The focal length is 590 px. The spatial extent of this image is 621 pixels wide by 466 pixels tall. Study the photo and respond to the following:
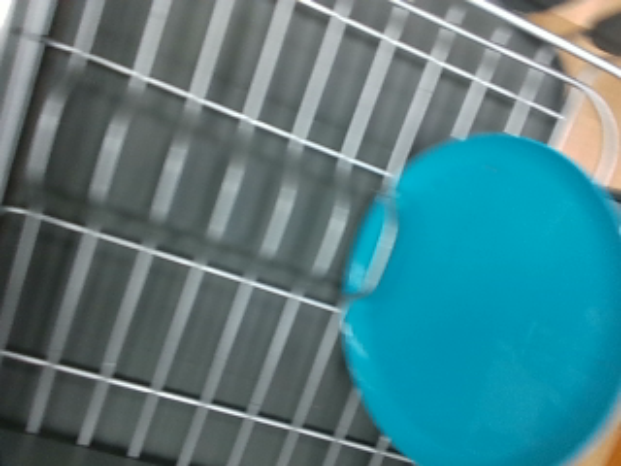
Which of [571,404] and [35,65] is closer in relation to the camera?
[571,404]

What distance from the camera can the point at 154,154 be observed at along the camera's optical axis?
35.2 centimetres

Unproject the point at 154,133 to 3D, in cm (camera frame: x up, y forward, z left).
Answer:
(5.8, 34.9, 9.8)

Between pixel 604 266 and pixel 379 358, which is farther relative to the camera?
pixel 379 358

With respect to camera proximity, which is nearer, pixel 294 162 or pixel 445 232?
pixel 445 232

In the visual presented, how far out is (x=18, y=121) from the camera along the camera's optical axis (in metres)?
0.302

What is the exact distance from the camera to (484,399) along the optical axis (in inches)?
11.84

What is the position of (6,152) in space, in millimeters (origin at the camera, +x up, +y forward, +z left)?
(41, 305, 160)

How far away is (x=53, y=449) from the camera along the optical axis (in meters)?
0.347

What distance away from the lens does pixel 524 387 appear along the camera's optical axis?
28.6cm

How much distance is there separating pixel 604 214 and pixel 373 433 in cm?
22.4

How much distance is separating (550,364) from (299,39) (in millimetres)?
226

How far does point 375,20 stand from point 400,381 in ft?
0.709

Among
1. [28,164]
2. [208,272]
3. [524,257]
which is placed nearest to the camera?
[524,257]

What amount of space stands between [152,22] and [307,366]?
0.229m

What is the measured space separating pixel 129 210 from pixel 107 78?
0.076m

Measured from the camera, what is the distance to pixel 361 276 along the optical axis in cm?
36.8

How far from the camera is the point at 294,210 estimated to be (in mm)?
374

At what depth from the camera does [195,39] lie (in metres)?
0.345

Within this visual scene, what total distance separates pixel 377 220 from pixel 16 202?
0.208 metres

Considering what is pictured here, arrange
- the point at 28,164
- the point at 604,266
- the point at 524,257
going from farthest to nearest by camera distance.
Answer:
the point at 28,164 → the point at 524,257 → the point at 604,266

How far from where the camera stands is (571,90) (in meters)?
0.382

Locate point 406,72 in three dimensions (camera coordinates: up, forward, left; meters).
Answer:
(0.099, 0.370, -0.053)
